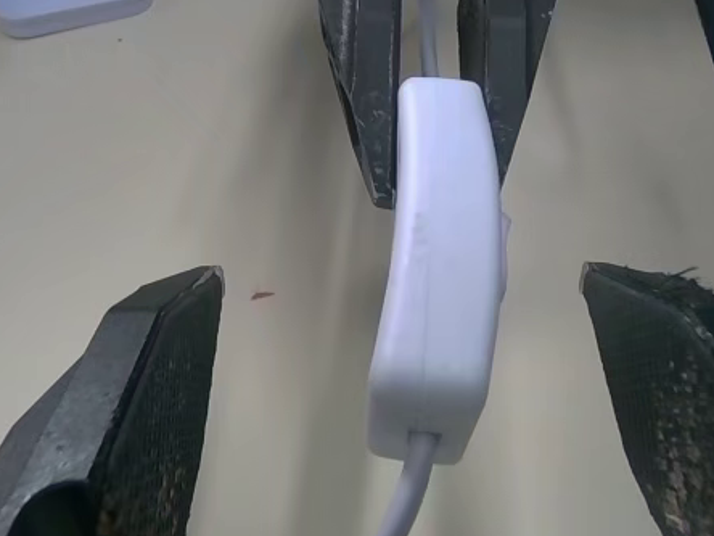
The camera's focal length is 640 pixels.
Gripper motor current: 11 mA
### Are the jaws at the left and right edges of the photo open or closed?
They are open, with a wide gap between them.

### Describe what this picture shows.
A white inline cord switch with a cable at each end is held by a dark gripper at the top, while another pair of dark jaws is open on either side of it above a pale surface.

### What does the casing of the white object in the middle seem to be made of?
Smooth, hard plastic

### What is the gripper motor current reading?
11 mA

### Answer this for the image: the spot at column 45, row 403 closer to the camera than the spot at column 195, row 311?
yes

### Give me the difference in range between the spot at column 188, row 26 and the spot at column 433, row 129, the first being farther. In cm, please.
19.9

### depth from camera for the spot at column 68, row 42
In cm, please.
28.8

